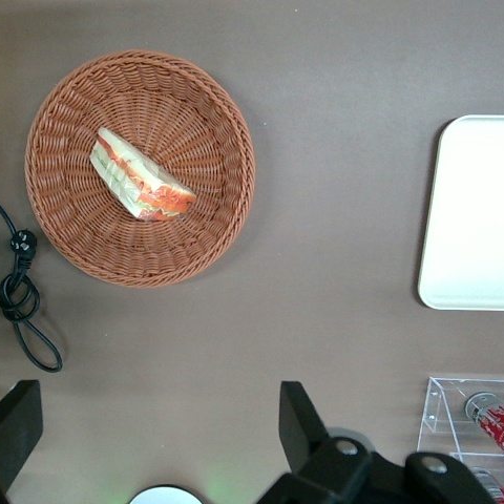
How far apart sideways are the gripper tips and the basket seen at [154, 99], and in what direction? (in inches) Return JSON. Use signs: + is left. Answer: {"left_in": 1.4}
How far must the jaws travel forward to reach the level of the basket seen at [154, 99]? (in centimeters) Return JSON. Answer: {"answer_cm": 40.2}
